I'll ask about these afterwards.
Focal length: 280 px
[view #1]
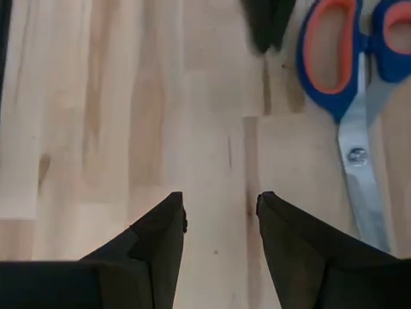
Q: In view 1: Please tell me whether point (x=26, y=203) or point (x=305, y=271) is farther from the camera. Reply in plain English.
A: Point (x=26, y=203) lies farther out.
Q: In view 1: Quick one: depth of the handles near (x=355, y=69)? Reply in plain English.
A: I'd estimate 18.2 centimetres.
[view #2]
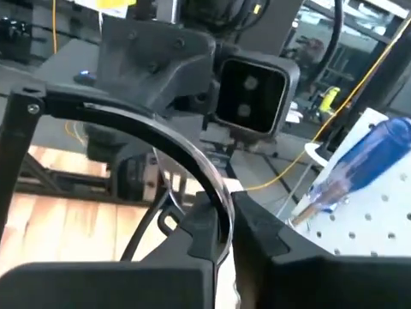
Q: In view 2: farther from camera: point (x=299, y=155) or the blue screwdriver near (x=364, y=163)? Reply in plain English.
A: Point (x=299, y=155), it's more distant.
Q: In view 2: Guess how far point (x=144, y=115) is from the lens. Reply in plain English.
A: Approximately 9.2 centimetres.
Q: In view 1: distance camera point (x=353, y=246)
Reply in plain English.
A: It's 6.4 centimetres away.
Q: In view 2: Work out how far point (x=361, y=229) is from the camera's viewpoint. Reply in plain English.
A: Somewhere near 28.3 centimetres.
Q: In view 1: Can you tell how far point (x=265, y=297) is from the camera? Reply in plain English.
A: Around 18.0 centimetres.
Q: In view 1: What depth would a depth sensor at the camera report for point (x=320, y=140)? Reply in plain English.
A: Around 18.7 centimetres.
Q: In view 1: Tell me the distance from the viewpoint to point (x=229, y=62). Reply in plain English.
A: 21.2 centimetres from the camera.
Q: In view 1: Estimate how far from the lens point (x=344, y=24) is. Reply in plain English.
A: About 19.4 centimetres.
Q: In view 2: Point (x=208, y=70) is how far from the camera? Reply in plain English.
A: It's roughly 15.0 centimetres from the lens.
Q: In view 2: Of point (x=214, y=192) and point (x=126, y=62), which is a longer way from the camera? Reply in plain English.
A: Point (x=126, y=62) is farther.
